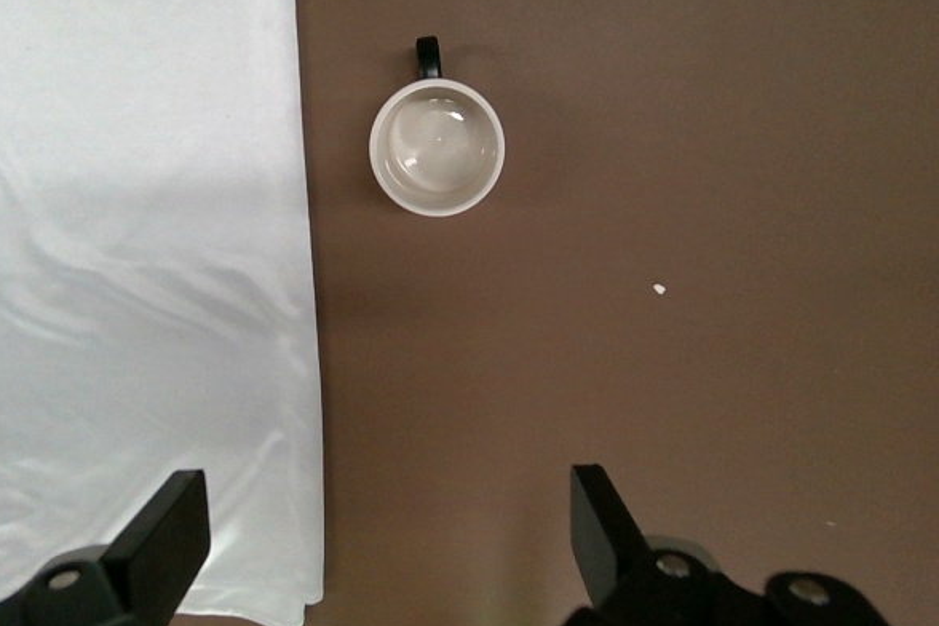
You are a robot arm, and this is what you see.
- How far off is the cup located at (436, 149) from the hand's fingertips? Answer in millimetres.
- Around 379 millimetres.
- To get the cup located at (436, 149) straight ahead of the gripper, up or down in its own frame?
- Up.
